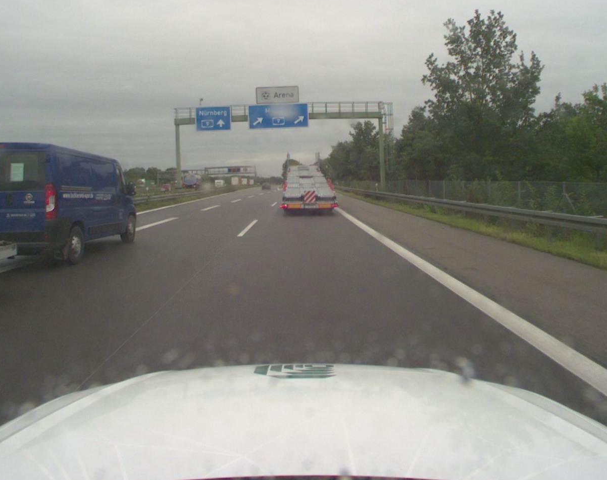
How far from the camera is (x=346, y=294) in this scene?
6597 mm

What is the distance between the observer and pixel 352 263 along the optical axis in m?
8.99

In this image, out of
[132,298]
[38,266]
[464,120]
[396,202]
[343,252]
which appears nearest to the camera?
[132,298]

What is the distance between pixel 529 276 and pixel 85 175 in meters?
8.35

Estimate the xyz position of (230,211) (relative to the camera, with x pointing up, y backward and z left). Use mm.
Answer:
(1473, -24911, 3785)

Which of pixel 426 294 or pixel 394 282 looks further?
pixel 394 282

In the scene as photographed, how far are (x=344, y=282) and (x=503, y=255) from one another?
161 inches

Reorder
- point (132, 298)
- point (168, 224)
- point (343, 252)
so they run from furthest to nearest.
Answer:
point (168, 224) > point (343, 252) > point (132, 298)

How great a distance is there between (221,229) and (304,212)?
21.0 ft

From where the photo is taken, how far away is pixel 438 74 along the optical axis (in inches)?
1057

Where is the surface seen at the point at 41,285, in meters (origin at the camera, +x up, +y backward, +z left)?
(-0.64, -7.29, 3.92)

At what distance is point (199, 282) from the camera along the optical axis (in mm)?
7453

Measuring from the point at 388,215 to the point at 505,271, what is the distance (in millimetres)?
13412

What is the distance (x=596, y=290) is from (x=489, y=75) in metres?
27.1

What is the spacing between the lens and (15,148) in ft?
23.3

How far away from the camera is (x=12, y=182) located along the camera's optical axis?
6.96 m

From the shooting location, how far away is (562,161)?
2733cm

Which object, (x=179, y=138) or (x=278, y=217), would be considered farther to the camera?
(x=179, y=138)

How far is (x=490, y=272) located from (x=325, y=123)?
36.7 meters

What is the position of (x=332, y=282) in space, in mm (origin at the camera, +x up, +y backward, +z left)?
(-602, -7446, -432)

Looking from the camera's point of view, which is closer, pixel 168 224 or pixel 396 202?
pixel 168 224

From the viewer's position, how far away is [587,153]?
26310mm

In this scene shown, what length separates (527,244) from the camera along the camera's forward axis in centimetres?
1131
